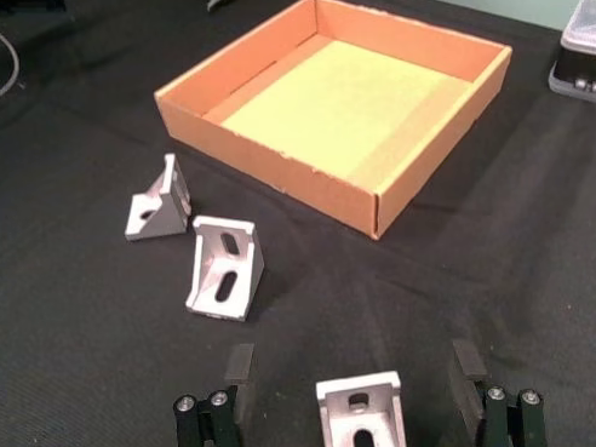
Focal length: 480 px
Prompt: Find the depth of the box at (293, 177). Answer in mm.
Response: 314mm.

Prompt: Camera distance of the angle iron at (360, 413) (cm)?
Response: 21.5cm.

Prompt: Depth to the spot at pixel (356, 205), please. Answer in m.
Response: 0.291m.

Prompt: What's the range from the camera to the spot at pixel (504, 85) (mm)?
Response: 400mm.

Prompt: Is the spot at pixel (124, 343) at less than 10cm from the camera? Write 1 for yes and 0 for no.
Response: 0

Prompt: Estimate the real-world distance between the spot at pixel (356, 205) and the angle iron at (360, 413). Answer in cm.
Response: 12.2cm.

